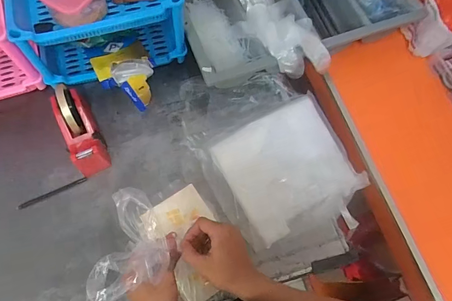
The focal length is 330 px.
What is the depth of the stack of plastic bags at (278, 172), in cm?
64.3
